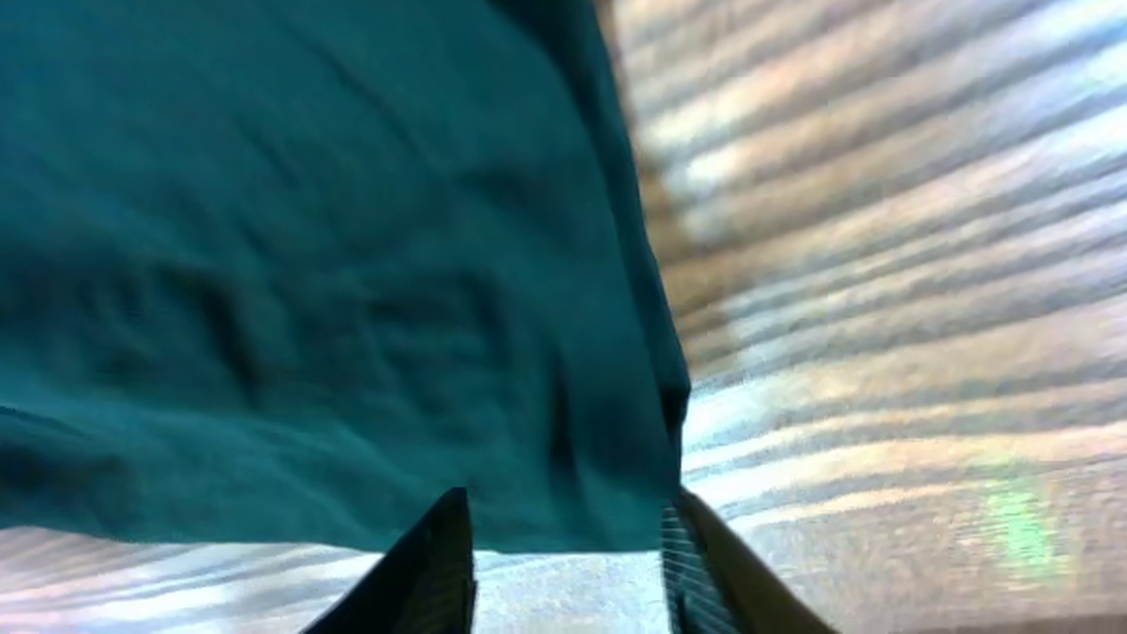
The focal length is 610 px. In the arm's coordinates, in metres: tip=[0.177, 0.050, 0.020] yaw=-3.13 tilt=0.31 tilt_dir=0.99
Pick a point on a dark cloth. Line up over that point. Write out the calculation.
Dark cloth: at (330, 317)
Spot straight below the gripper: (608, 376)
Offset right in the picture ≈ -0.057 m
Offset up in the picture ≈ 0.007 m
Picture right, in the arm's axes = (cos(yaw), sin(yaw)) = (cos(-3.13), sin(-3.13)) = (-1.000, -0.012)
Picture up, in the arm's axes = (-sin(yaw), cos(yaw)) = (0.012, -1.000)
Move = offset right × picture right + offset up × picture up = -0.057 × (-1.000, -0.012) + 0.007 × (0.012, -1.000) = (0.057, -0.006) m
Goal = tip + move = (0.177, 0.050) + (0.057, -0.006) = (0.234, 0.044) m
Distance to move = √(0.057² + (-0.006)²) = 0.057 m
Lined up to begin with (within 0.02 m)? 0.057 ≥ 0.02, so no
